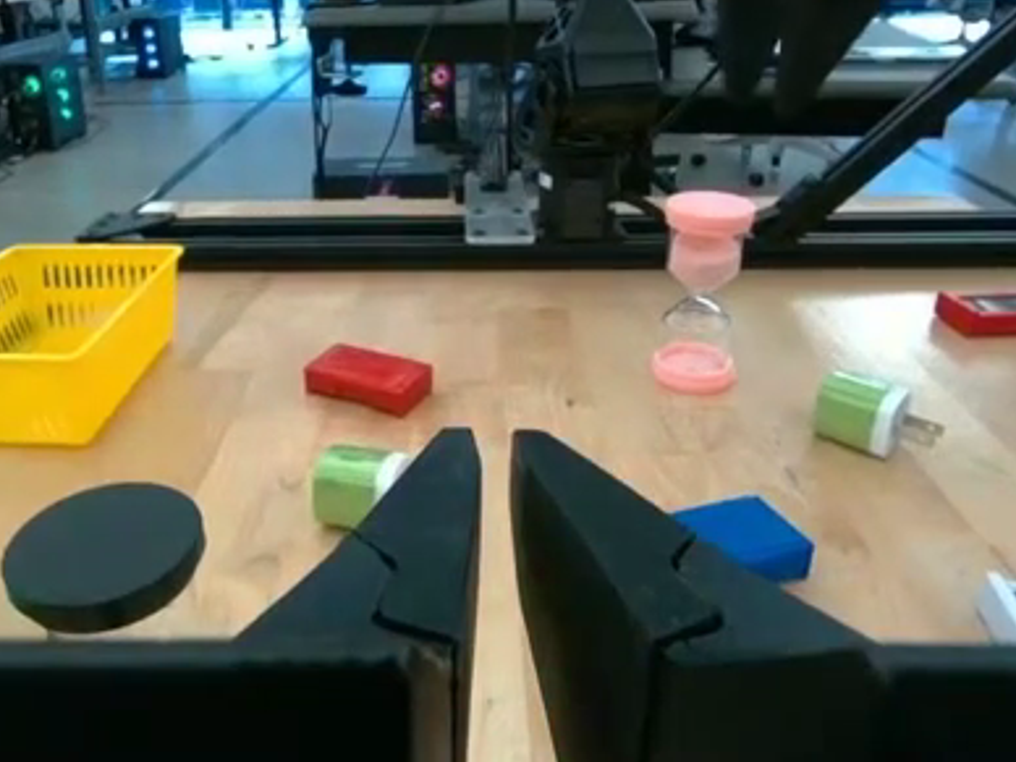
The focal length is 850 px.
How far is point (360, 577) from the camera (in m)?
0.07
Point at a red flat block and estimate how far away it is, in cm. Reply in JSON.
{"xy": [370, 378], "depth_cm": 44.1}
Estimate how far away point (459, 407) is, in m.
0.44
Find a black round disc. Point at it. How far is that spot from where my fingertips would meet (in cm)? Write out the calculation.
Where the fingertips would meet: pixel (488, 457), depth ~ 11.0 cm
Black round disc: pixel (100, 553), depth ~ 19.4 cm
Forward = object depth - fingertip depth = 19.4 - 11.0 = 8.4 cm
Right of the fingertips ~ -8.1 cm
Down from the fingertips ~ 3.7 cm
Distance = sqrt(forward**2 + right**2 + down**2) = sqrt(8.4**2 + (-8.1)**2 + 3.7**2) = 12.2 cm
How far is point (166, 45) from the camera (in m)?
4.61
